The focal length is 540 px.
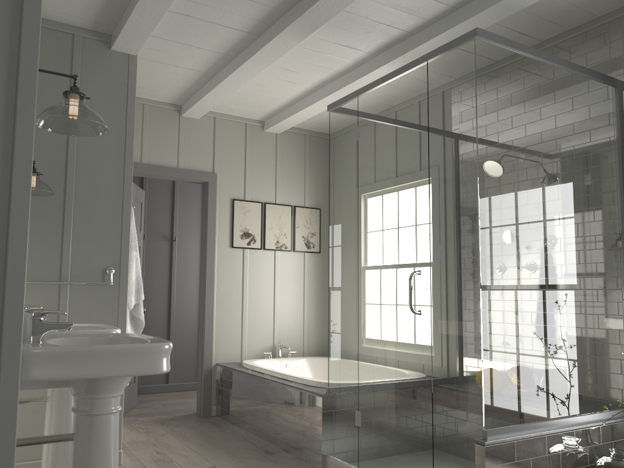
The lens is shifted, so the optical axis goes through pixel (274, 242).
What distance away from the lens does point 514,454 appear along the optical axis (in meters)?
2.41

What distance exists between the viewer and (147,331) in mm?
5889

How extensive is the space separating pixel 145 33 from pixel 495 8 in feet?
6.76

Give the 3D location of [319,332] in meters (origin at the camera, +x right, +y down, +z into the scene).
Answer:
(0.46, 0.91, 5.43)

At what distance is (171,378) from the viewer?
19.6 ft

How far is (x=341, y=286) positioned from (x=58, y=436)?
189 centimetres

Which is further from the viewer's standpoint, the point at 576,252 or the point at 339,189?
the point at 339,189

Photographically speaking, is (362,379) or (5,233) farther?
(362,379)

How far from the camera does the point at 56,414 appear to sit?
2.69 metres

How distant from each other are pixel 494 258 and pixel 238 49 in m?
2.28

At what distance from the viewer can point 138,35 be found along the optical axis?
3372 mm

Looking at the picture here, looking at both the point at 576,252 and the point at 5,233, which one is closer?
the point at 5,233

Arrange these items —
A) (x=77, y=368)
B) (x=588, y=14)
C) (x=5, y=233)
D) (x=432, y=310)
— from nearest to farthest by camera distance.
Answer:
(x=5, y=233) < (x=77, y=368) < (x=432, y=310) < (x=588, y=14)

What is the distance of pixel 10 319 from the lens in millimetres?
1576

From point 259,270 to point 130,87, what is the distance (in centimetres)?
217

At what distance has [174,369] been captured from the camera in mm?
6005

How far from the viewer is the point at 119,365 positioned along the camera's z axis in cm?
188

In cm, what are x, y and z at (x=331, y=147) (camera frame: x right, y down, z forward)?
(38, -63, 356)

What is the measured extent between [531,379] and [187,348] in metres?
4.20

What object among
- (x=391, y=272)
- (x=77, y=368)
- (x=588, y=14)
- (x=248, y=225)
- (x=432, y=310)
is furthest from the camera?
(x=248, y=225)

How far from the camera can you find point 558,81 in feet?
9.41

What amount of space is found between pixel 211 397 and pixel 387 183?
2731mm

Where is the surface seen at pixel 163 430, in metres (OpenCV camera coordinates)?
(-0.88, 1.49, 4.27)
